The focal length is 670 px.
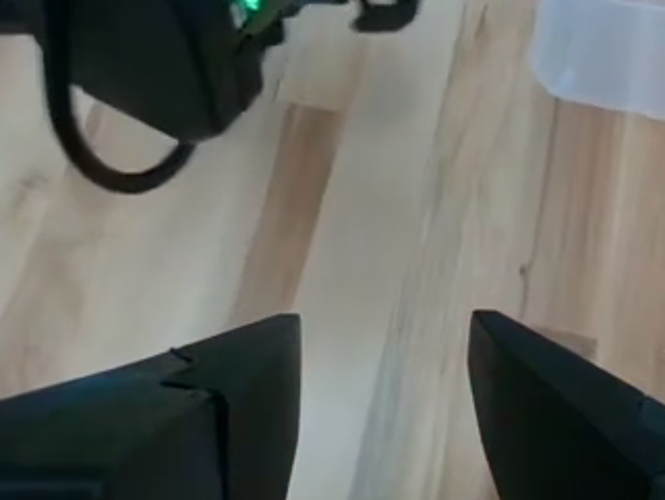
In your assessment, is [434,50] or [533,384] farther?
[434,50]

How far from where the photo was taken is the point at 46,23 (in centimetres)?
15.8

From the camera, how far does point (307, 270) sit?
304 mm

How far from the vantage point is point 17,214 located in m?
0.32

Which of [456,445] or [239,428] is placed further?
[456,445]

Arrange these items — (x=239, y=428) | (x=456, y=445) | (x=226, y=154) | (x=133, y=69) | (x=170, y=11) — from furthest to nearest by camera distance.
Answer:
(x=226, y=154), (x=456, y=445), (x=133, y=69), (x=170, y=11), (x=239, y=428)

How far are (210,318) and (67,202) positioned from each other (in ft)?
0.31

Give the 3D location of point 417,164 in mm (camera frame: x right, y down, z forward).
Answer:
(40, -40, 318)

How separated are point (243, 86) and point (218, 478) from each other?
115 mm

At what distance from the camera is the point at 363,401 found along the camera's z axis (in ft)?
0.93

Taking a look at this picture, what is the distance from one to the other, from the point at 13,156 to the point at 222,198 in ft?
0.37

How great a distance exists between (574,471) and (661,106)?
286 millimetres

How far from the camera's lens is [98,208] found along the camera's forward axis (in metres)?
0.32

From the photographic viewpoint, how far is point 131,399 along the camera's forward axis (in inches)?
2.47

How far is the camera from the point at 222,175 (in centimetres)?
32.3

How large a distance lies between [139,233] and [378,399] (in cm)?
13.5

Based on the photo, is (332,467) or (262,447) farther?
(332,467)

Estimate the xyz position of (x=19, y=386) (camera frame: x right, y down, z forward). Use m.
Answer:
(-0.138, 0.060, 0.295)

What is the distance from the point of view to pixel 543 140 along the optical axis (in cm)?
31.8

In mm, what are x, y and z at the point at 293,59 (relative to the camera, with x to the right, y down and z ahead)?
(-20, -98, 343)

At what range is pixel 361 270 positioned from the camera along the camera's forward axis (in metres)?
0.30

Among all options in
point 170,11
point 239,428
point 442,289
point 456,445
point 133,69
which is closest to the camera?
point 239,428

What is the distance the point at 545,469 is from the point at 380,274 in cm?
22.4
